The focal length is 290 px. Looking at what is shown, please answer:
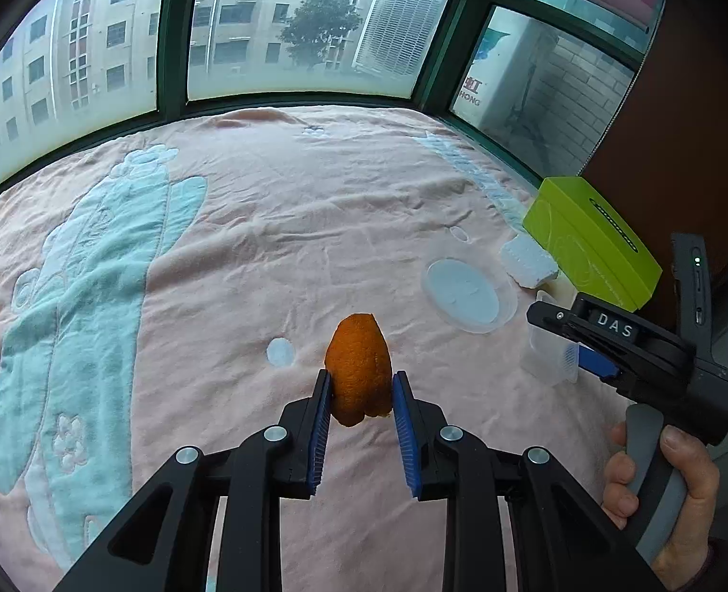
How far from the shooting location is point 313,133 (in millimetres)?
393

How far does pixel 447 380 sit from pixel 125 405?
0.216 m

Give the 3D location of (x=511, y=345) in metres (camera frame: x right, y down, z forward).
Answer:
(0.128, 0.042, 0.229)

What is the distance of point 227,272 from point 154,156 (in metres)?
0.255

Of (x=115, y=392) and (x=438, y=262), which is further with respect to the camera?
(x=438, y=262)

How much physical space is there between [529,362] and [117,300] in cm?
33.8

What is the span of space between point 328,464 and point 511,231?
0.353 metres

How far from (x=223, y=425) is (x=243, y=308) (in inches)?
3.24

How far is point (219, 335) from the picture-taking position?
17.4 centimetres

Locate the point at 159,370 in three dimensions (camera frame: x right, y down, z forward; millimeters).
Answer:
(-128, 46, 147)

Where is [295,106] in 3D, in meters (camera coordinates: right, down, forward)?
(-0.131, -0.370, 0.472)

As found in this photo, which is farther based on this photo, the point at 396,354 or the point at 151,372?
the point at 396,354

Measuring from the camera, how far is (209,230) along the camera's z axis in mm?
226

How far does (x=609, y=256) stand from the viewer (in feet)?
0.863

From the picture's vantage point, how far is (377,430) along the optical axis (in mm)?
162

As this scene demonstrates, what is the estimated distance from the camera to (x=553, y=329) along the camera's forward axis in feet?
0.553

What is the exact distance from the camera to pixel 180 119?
36.0 centimetres

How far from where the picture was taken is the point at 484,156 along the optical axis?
533 mm

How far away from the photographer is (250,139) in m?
0.345

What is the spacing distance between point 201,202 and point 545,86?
4.048ft

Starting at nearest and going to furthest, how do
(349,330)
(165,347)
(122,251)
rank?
(349,330)
(165,347)
(122,251)

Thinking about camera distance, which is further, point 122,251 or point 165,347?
point 122,251

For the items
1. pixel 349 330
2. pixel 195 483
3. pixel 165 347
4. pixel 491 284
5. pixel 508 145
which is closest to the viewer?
pixel 195 483
